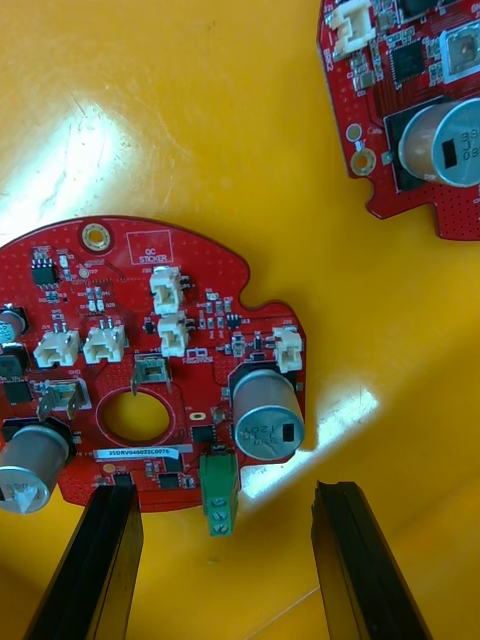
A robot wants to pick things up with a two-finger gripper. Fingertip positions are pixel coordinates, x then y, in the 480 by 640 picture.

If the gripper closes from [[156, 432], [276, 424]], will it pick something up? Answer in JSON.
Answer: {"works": false, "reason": "misses"}

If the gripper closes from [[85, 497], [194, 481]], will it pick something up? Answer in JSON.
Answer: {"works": false, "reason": "finger_hits_object"}

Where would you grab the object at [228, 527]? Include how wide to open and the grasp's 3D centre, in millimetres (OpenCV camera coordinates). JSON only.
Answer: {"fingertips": [[164, 485], [274, 479]], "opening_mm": 32, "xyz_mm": [-3, 50, 113]}

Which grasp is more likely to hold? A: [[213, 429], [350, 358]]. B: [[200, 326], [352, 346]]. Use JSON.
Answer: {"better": "A", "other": "slips"}

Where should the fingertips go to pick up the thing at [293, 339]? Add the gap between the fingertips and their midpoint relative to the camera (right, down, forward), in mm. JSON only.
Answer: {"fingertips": [[187, 380], [341, 380]], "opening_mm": 38, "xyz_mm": [9, 17, 97]}

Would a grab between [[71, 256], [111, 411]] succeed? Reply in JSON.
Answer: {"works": true}

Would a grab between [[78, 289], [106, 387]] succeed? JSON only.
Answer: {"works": true}

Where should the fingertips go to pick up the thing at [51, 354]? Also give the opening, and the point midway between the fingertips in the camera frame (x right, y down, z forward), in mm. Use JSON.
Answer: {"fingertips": [[73, 285], [97, 390]], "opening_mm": 28, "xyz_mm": [-34, 7, 93]}

